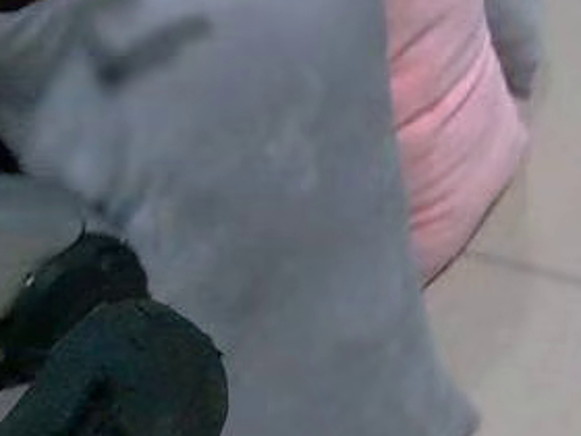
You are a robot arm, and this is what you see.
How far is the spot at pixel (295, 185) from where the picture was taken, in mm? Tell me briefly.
515mm from the camera.

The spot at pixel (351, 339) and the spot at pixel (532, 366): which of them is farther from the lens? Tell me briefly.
The more distant is the spot at pixel (532, 366).

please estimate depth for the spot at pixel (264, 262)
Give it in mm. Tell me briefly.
Roughly 506mm.

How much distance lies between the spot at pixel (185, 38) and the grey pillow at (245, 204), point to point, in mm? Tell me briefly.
The distance is about 95mm.

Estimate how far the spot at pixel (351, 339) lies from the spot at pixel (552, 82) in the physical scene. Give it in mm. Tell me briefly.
Best guess: 498mm.

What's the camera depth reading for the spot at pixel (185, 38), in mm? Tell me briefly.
Roughly 463mm.

